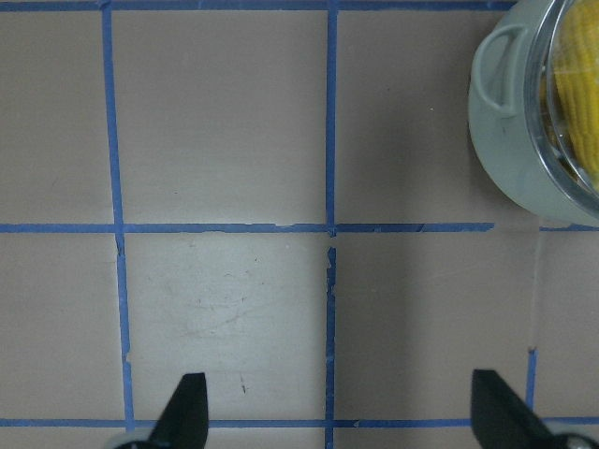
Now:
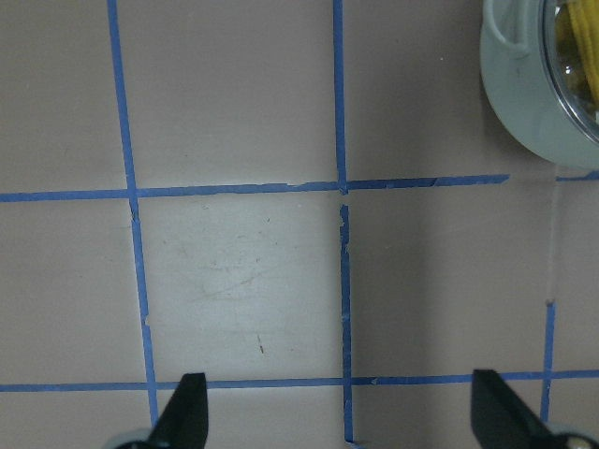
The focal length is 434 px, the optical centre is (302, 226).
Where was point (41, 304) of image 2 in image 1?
[20, 337]
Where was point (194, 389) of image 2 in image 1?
on the gripper
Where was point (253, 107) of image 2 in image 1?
[244, 148]
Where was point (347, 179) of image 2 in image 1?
[335, 221]
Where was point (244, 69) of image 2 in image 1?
[237, 111]
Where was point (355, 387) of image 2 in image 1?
[336, 430]
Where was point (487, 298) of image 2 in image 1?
[470, 344]
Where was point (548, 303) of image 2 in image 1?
[530, 350]
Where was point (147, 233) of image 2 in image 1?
[132, 269]
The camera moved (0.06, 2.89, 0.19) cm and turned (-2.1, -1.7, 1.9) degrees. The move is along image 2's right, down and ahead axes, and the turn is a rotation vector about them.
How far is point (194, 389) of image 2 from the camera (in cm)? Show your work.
In image 1: it moves with the camera, so can't triangulate
Depth ~ 13.3 cm
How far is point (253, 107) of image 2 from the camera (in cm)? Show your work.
In image 1: (244, 148)
Lens distortion: small
Corrected for the turn = (244, 148) rotated by (2.1, 1.7, -1.9) degrees = (254, 134)
Shift in y = 134 - 107 = 27 px
Pixels from centre = 134 - 226 = -92 px
Depth = (focal length * move down - pixels from centre * move ahead) / shift = (434 * 2.89 - (-92) * 0.19) / 27 = (1254.26 - (-17.48)) / 27 = 1271.74 / 27 = 47.1 cm
